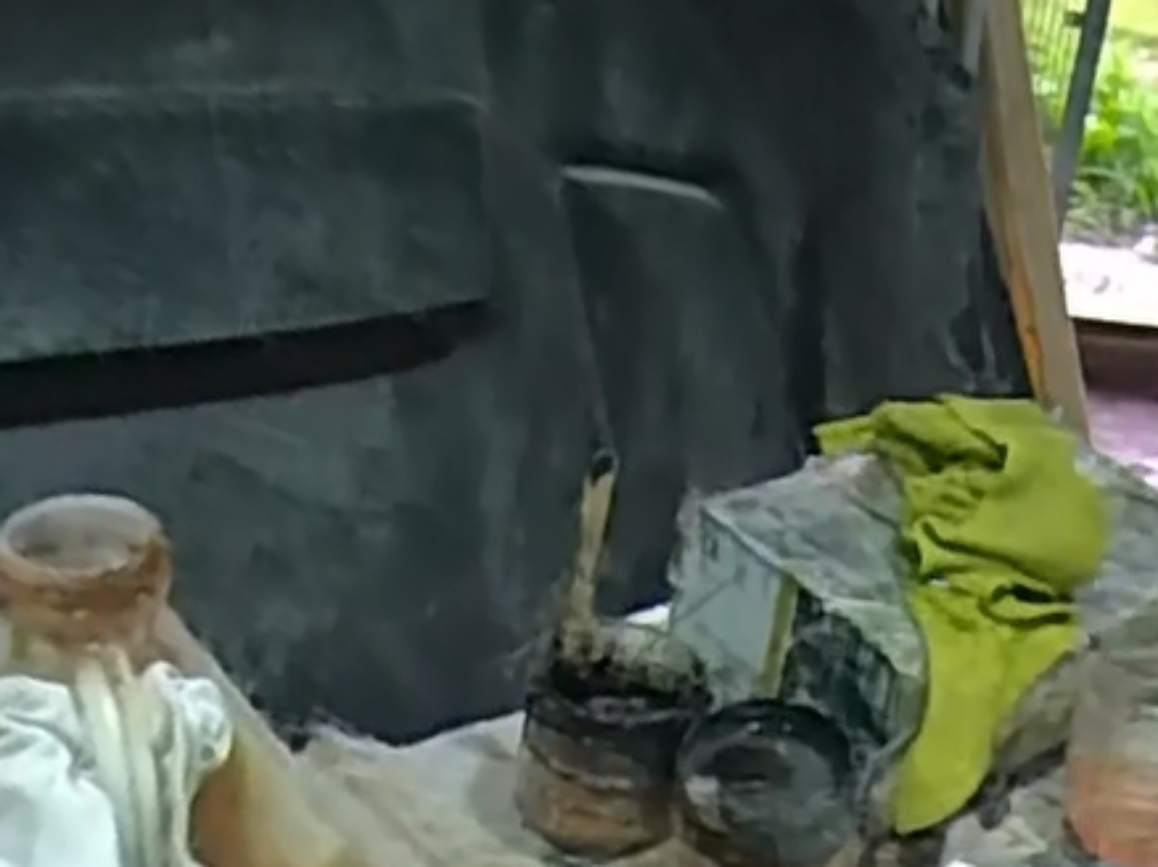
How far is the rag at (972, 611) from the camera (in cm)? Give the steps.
Edges: (883, 403), (958, 814)
Physical span parallel to the image plane: about 19.3 cm
Apparent span = sqrt((958 - 883)^2 + (814 - 403)^2) = 418 px
Focal length: about 1650 px
Distance = focal length * physical span / apparent span = 1650 * 19.3 / 418 = 76.2 cm
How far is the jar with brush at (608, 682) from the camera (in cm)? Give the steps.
Edges: (618, 467), (523, 824)
Physical span parallel to the image plane: about 16.1 cm
Apparent span = sqrt((618 - 523)^2 + (824 - 467)^2) = 369 px
Distance = focal length * physical span / apparent span = 1650 * 16.1 / 369 = 72.0 cm
